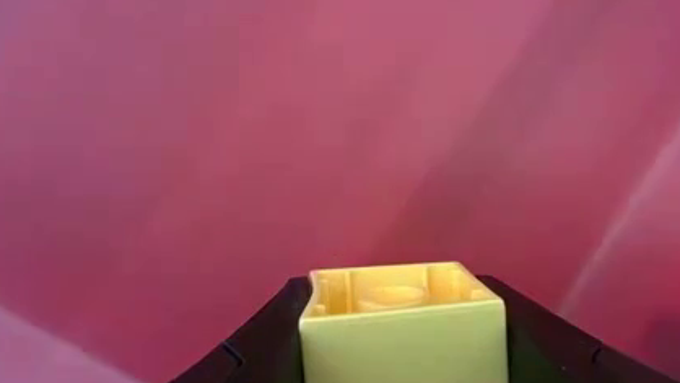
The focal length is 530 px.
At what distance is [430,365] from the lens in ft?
0.26

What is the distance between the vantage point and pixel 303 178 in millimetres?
117

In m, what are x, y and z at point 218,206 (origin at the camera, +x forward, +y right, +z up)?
(0.116, -0.027, -0.003)

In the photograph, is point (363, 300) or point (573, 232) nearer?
point (363, 300)

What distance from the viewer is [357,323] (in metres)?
0.08

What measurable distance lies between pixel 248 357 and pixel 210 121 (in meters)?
0.06

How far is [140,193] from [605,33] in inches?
4.34

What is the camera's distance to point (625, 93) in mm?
122

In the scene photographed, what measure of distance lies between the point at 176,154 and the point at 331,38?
1.63 inches

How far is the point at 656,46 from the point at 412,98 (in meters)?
0.06

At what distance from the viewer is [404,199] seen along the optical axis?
12.0 centimetres

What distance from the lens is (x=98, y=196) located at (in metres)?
0.11

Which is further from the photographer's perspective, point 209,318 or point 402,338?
point 209,318

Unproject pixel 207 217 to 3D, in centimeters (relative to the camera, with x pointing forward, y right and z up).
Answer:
(11.6, -2.9, -0.6)

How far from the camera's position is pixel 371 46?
0.379ft

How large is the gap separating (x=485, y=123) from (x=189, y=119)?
0.07 metres

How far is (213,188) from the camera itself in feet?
0.38

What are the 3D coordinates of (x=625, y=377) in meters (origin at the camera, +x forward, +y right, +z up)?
(0.064, 0.035, -0.023)

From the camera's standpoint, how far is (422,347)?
8.0 cm

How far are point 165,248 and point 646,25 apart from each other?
4.75 inches
